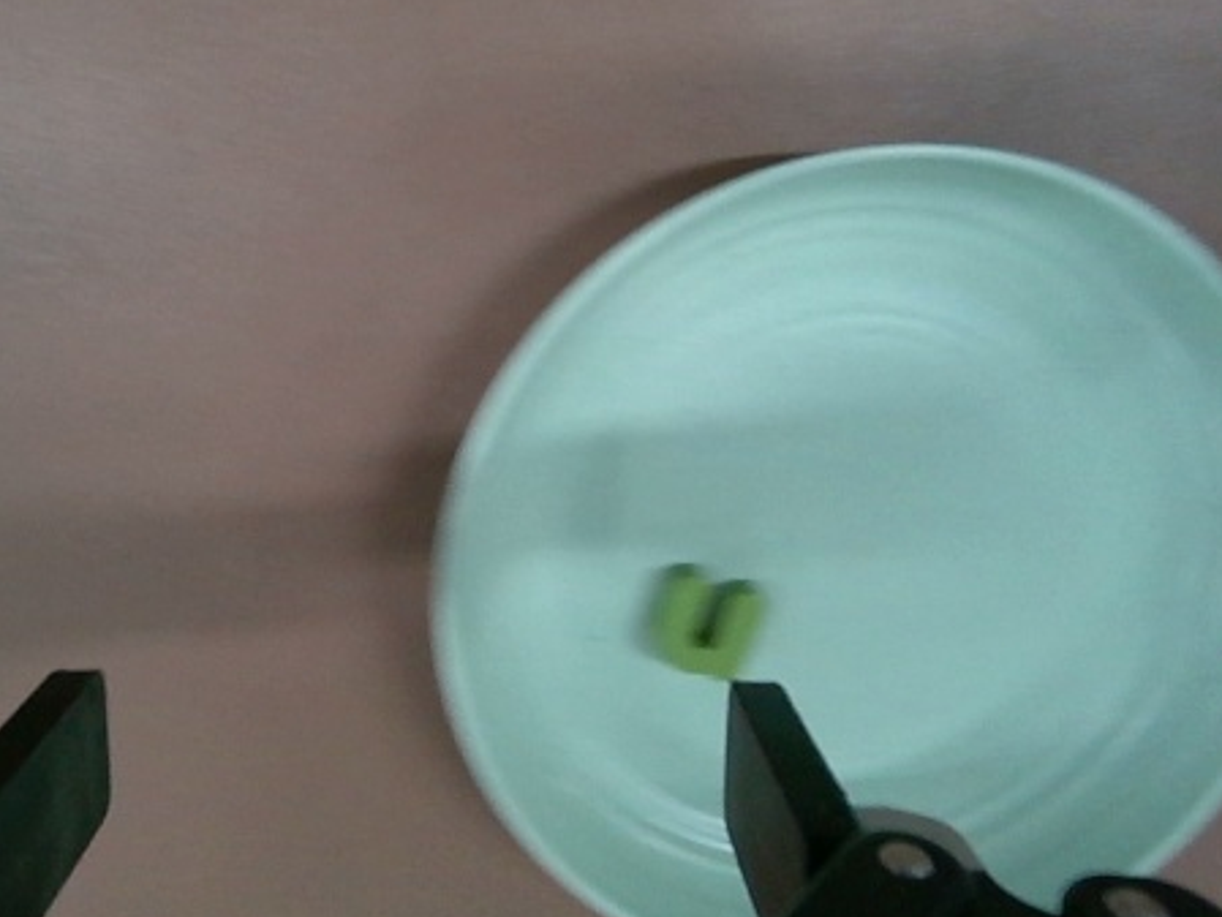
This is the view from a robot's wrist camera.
camera to the green letter at (706, 619) distance pls
No need to be exact. Tell me briefly.
25 centimetres from the camera.
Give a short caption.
Green U-shaped piece on a plate
Could a parallel gripper set to 1 centimetre close around the green letter at (706, 619)?
nope
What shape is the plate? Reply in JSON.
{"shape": "round"}
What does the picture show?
A small green U-shaped piece lies on a pale green plate on a brownish surface, with dark gripper fingers at the bottom of the view.
